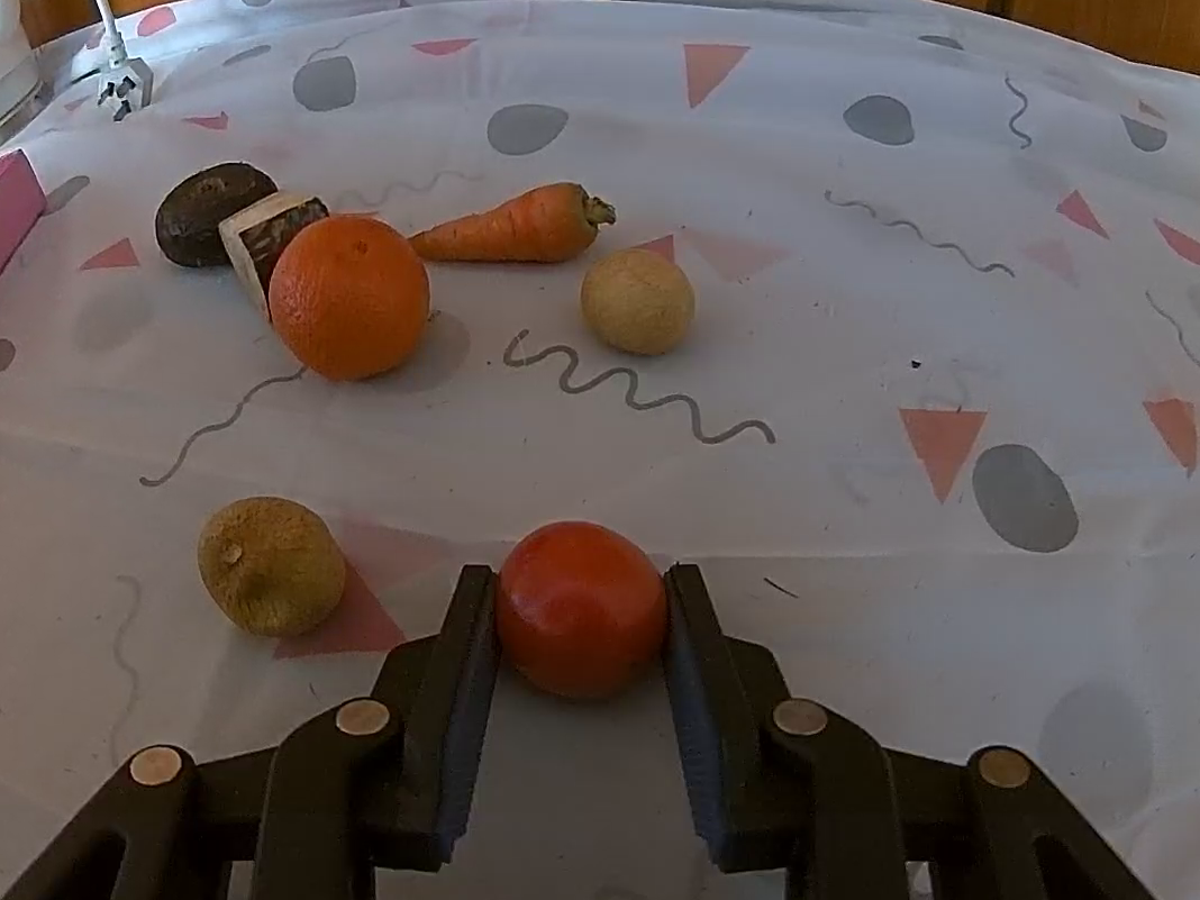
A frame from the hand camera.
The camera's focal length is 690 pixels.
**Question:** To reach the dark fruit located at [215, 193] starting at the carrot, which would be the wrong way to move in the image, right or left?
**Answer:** Right.

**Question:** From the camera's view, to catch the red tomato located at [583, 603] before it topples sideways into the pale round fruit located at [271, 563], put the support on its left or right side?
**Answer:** Left.

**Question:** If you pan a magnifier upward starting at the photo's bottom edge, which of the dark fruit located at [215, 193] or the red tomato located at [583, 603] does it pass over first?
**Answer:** The red tomato.

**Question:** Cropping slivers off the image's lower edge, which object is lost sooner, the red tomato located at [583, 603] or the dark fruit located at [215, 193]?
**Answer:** The red tomato.

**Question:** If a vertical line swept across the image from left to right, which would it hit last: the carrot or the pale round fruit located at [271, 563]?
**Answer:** The carrot.

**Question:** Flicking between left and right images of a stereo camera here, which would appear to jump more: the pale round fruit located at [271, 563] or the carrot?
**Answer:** The pale round fruit.

